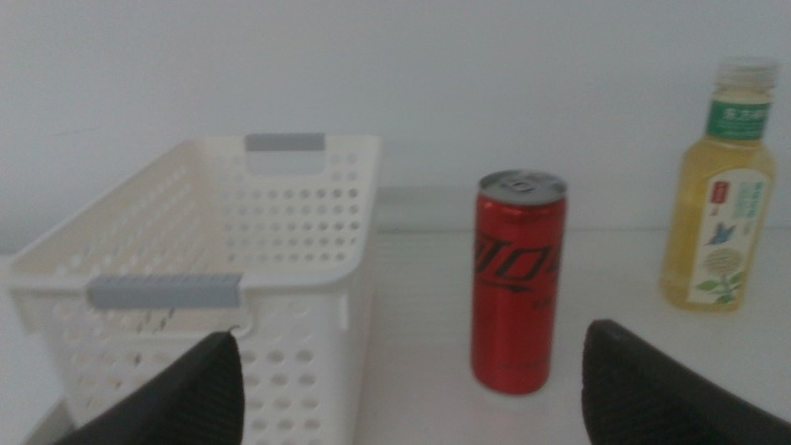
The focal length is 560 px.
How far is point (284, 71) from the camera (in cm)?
57.7
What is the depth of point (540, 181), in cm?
35.1
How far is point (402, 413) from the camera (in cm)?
38.5
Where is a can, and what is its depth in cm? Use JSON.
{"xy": [519, 284], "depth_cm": 34.1}
